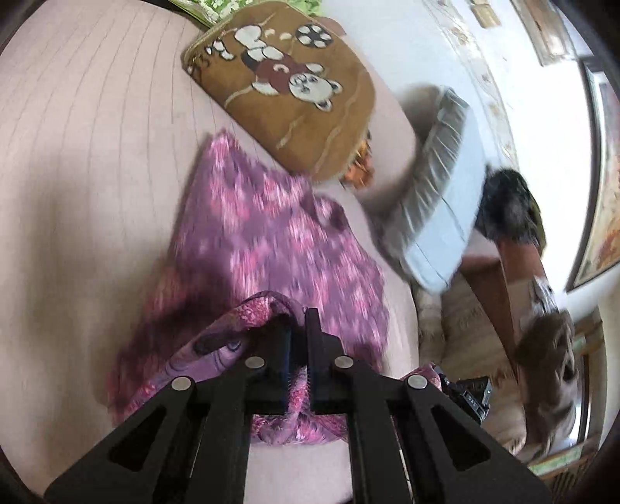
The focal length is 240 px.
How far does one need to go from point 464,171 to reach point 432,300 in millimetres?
404

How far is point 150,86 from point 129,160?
0.126 m

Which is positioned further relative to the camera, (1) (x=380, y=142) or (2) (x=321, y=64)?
(1) (x=380, y=142)

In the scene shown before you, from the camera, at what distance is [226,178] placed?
0.834 ft

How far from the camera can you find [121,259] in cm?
15.8

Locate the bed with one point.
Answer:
[78, 155]

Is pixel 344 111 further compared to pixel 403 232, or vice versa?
pixel 403 232

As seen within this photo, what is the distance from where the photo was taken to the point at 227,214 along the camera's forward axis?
0.792ft

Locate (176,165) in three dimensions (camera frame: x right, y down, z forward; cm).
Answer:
(-13.2, -9.4, 21.9)

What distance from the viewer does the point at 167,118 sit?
21.9 centimetres

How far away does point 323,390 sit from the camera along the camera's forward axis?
6.8 centimetres

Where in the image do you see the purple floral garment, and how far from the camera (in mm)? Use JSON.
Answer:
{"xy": [271, 240], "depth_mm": 282}

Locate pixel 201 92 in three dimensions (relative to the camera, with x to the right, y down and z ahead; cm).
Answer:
(-14.1, -23.4, 26.7)

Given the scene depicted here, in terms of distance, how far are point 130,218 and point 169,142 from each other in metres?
0.103

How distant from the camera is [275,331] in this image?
96mm

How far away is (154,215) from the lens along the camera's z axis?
0.627ft

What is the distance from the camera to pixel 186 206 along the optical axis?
0.692 ft

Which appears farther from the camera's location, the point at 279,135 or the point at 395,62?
the point at 395,62

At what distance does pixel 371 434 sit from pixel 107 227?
0.719 feet
